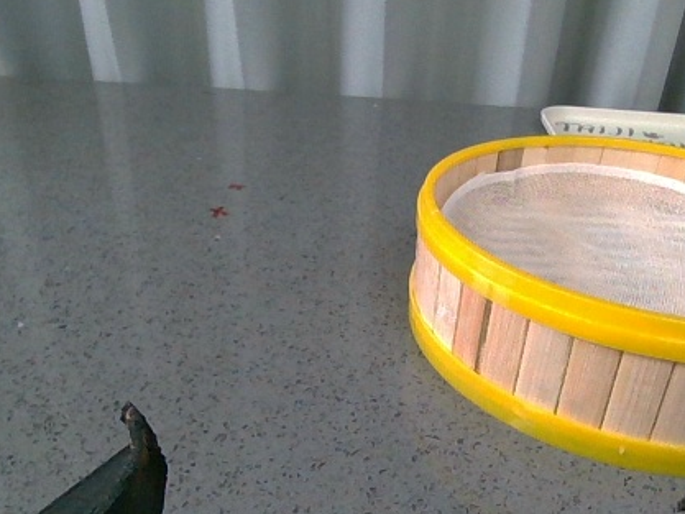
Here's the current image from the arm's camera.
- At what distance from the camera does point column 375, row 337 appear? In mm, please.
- Close to 315 mm.
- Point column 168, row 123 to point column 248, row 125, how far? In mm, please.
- Looks like 75 mm.
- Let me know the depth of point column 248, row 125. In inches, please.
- Roughly 25.5 in from the viewpoint.
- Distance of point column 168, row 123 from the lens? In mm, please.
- Roughly 643 mm.
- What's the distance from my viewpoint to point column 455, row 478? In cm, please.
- Somewhere near 23.2 cm.
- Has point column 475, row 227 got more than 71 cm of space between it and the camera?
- No
